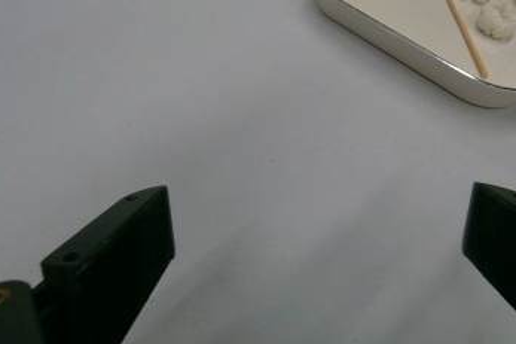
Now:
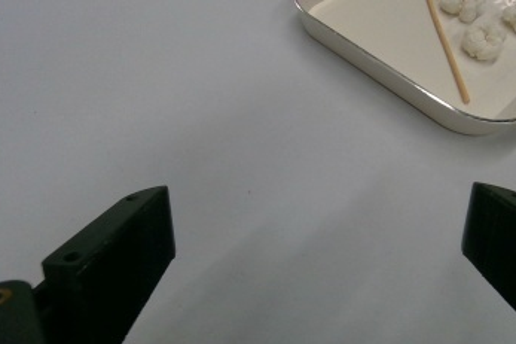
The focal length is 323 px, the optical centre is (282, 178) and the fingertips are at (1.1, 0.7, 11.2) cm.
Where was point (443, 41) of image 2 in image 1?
[458, 21]
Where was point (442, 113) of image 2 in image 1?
[462, 86]
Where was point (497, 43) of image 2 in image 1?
[513, 20]
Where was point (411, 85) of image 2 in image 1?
[431, 57]
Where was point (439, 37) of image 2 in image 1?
[454, 17]
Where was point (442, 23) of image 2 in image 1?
[456, 3]
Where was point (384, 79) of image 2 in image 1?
[403, 54]
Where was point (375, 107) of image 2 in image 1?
[394, 82]
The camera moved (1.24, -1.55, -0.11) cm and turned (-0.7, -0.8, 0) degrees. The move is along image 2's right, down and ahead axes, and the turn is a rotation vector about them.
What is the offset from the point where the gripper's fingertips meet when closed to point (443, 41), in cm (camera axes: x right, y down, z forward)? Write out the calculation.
Same point in image 1: (458, 21)
Lens distortion: small
Without the rotation = (458, 21) rotated by (0.7, 0.8, 0) degrees = (465, 15)
Shift in y = 15 - 41 = -26 px
Pixels from centre = 15 - 178 = -163 px
Depth = (focal length * move down - pixels from centre * move ahead) / shift = (323 * (-1.55) - (-163) * (-0.11)) / (-26) = (-500.65 - 17.93) / (-26) = -518.58 / (-26) = 19.9 cm
Right of the camera = (x - centre x) * depth / focal length = (443 - 282) * 19.9 / 323 = 9.9 cm
Down from the camera = (y - centre y) * depth / focal length = (41 - 178) * 19.9 / 323 = -8.4 cm
From the fingertips = (right, down, depth) - fingertips = (9.9, -8.4, 19.9) - (1.1, 0.7, 11.2) = (8.8, -9.1, 8.7) cm
Between the fingers? no
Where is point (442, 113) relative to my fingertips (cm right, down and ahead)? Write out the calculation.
Same point in image 1: (462, 86)
Lens distortion: small
Without the rotation = (462, 86) rotated by (0.7, 0.8, 0) degrees = (469, 81)
Shift in y = 81 - 113 = -32 px
Pixels from centre = 81 - 178 = -97 px
Depth = (focal length * move down - pixels from centre * move ahead) / shift = (323 * (-1.55) - (-97) * (-0.11)) / (-32) = (-500.65 - 10.67) / (-32) = -511.32 / (-32) = 16.0 cm
Right of the camera = (x - centre x) * depth / focal length = (442 - 282) * 16.0 / 323 = 7.9 cm
Down from the camera = (y - centre y) * depth / focal length = (113 - 178) * 16.0 / 323 = -3.2 cm
From the fingertips = (right, down, depth) - fingertips = (7.9, -3.2, 16.0) - (1.1, 0.7, 11.2) = (6.8, -3.9, 4.8) cm
Between the fingers? no
